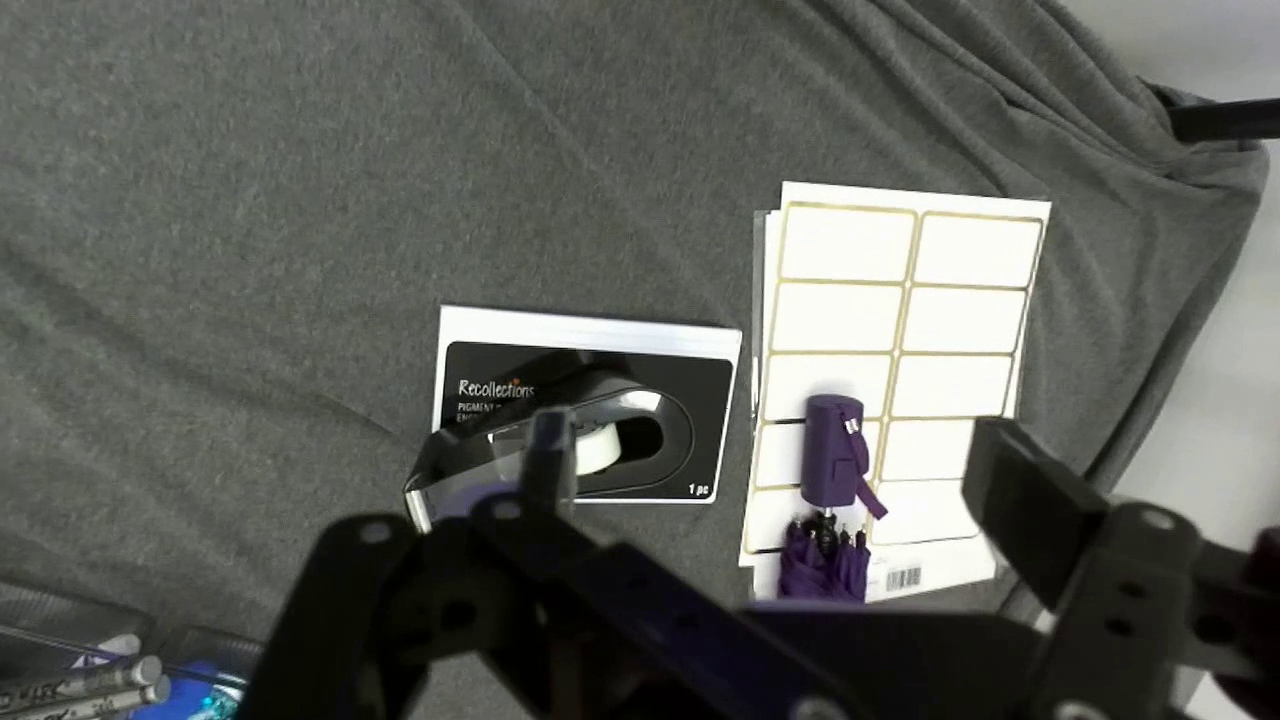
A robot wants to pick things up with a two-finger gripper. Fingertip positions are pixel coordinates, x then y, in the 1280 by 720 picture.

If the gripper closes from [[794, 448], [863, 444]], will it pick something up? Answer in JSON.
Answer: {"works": true}

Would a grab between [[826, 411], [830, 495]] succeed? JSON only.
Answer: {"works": false, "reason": "finger_hits_object"}

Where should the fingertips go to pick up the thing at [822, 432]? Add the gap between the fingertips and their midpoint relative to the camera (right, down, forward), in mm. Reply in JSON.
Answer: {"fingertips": [[782, 455], [873, 444]], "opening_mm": 74, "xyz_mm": [137, 62, 532]}

